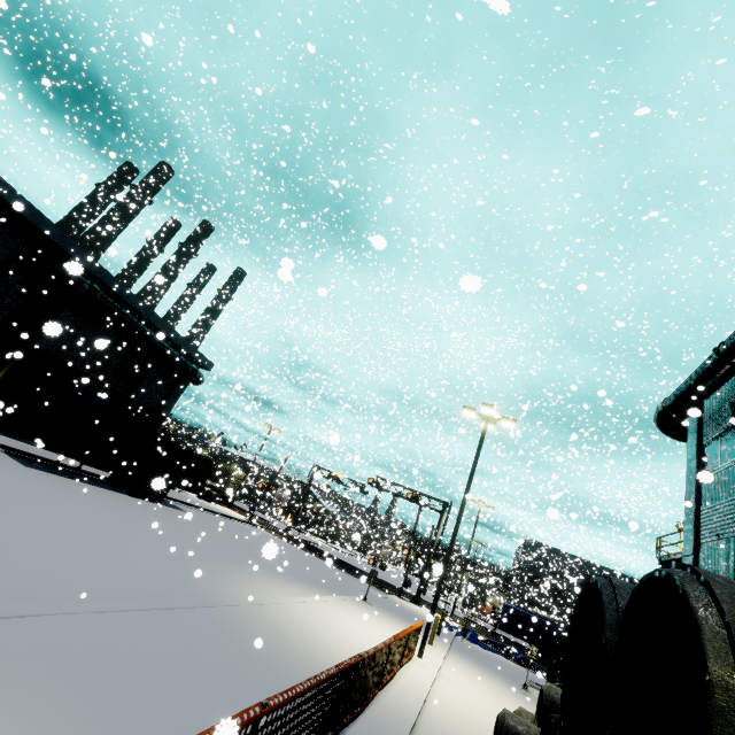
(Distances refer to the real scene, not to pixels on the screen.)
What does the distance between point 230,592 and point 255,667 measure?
5692mm

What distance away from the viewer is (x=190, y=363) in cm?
2967

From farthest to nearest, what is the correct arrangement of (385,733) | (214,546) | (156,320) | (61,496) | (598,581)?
(156,320) > (214,546) > (61,496) > (385,733) > (598,581)

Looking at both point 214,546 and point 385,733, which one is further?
point 214,546

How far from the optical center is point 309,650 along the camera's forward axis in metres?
8.90

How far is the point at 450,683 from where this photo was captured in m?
12.4

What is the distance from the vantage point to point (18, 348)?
20703 mm

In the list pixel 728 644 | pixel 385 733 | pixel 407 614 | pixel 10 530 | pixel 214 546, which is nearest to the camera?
pixel 728 644

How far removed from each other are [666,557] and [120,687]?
73.9ft

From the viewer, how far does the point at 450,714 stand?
31.1 feet

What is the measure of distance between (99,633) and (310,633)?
20.7ft

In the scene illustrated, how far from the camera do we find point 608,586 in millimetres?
4480

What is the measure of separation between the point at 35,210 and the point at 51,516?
55.7 ft

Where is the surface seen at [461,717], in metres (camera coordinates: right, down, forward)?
(2.46, 9.19, 9.66)

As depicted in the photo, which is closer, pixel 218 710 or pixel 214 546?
pixel 218 710

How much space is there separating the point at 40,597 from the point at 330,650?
662 centimetres

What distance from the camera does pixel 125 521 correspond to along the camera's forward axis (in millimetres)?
14531

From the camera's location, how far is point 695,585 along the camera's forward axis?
106 inches

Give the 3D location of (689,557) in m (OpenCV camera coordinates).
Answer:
(13.31, 7.85, 15.19)

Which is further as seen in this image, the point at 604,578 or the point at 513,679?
the point at 513,679

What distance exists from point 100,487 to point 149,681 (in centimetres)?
1843

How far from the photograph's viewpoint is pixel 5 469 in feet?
46.2

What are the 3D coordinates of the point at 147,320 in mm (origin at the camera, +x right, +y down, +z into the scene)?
(-15765, -3334, 26344)
